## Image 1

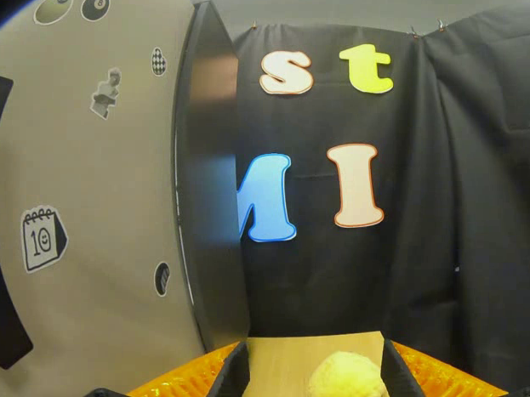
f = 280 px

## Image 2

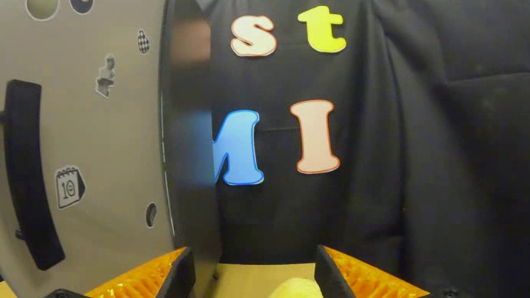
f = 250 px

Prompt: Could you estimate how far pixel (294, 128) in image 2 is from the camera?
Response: 89.2 centimetres

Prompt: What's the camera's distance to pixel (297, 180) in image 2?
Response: 88.9 centimetres

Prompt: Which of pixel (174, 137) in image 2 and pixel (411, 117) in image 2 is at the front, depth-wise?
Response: pixel (174, 137) in image 2

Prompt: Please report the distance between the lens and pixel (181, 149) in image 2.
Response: 45.6 centimetres

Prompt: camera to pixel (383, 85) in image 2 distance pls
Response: 82.8 centimetres

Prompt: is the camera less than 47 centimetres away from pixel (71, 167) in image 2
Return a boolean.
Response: true

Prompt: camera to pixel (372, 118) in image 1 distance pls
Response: 82.7 centimetres

